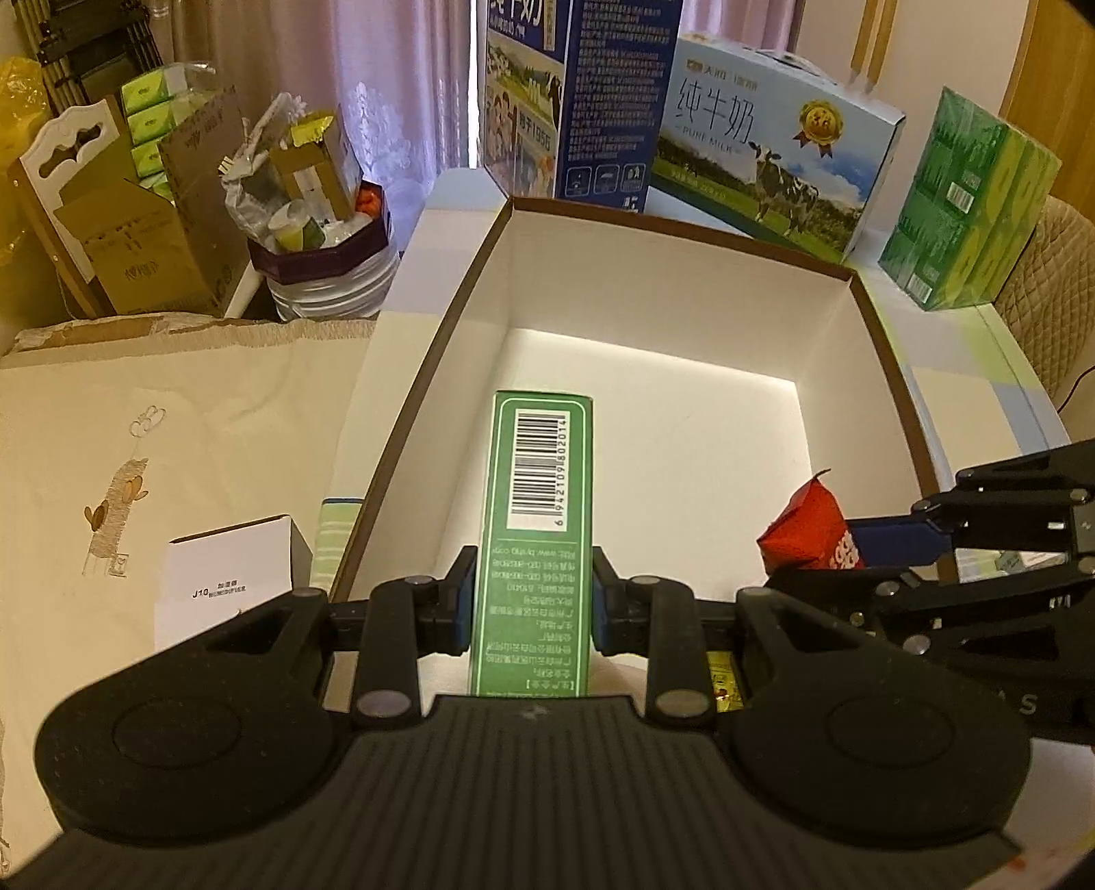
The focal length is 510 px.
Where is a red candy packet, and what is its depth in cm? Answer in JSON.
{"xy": [807, 536], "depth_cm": 14.8}
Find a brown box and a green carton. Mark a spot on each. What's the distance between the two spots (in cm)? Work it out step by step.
Brown box: pixel (154, 255), depth ≈ 71.8 cm
Green carton: pixel (534, 588), depth ≈ 12.5 cm
Difference across the image ≈ 80.4 cm
Depth difference = 71.8 − 12.5 = 59.3 cm
Straight-line distance = √(difference across the image² + depth difference²) = √(80.4² + 59.3²) = 99.9 cm
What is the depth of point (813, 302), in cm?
31.7
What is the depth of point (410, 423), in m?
0.204
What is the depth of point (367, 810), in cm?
4.1
